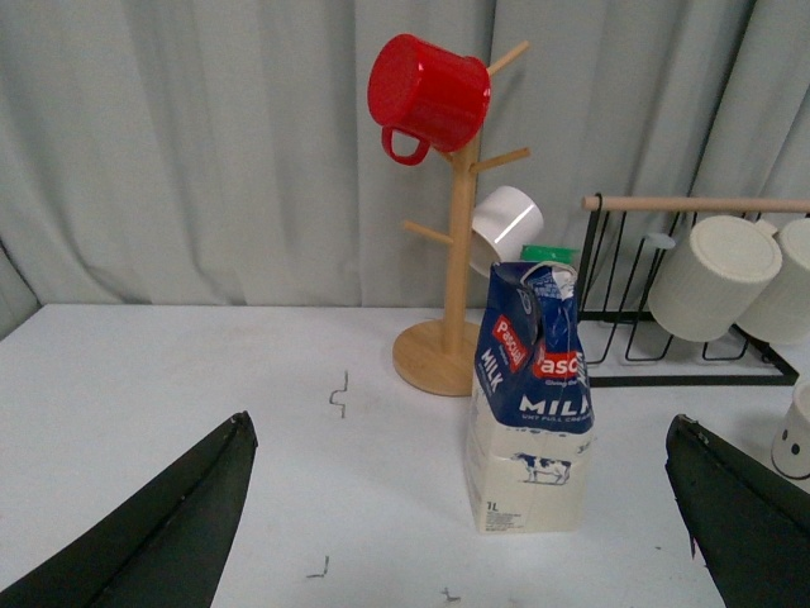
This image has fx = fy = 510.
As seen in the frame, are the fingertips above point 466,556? Yes.
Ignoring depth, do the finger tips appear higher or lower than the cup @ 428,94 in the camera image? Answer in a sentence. In the camera image, the finger tips appear lower than the cup @ 428,94.
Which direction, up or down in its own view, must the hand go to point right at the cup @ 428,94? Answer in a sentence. Go up to aim at the cup @ 428,94.
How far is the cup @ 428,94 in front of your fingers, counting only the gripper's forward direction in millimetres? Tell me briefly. Looks like 302 mm.
